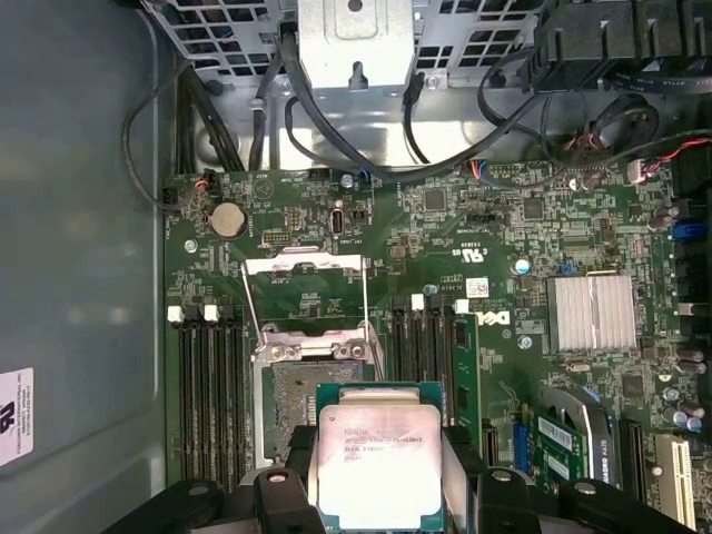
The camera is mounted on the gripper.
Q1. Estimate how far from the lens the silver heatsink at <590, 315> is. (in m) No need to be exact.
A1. 0.25 m.

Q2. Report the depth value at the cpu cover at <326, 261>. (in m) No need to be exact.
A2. 0.26 m.

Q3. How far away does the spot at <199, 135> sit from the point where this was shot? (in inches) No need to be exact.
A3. 11 in.

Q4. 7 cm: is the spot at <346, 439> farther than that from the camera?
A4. Yes.

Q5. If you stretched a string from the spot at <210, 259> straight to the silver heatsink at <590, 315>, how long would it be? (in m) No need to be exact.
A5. 0.22 m.

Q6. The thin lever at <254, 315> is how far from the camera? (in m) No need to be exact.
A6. 0.25 m.

